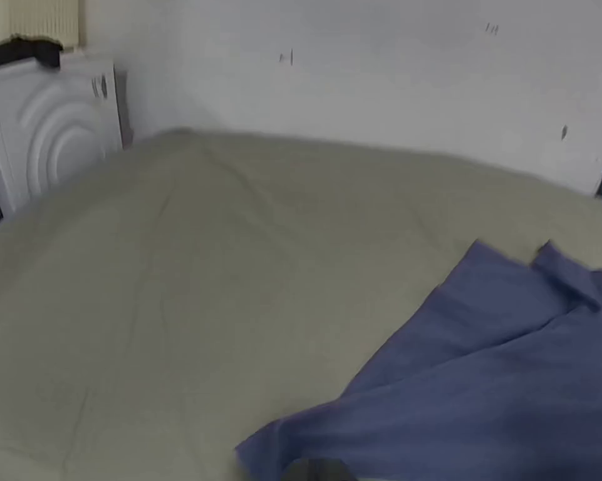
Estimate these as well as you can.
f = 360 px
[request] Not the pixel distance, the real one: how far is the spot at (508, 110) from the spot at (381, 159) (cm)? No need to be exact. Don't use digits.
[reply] fifty-four centimetres
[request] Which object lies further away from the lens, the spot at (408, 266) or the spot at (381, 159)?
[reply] the spot at (381, 159)
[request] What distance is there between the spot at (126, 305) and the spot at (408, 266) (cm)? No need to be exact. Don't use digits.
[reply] thirty-five centimetres
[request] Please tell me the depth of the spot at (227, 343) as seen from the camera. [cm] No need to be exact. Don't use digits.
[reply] thirty-two centimetres
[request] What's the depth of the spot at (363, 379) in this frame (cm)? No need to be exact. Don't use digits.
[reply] twenty-nine centimetres
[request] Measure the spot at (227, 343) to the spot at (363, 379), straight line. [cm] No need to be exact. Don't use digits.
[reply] thirteen centimetres
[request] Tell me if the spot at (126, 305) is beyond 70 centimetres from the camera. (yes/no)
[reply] no
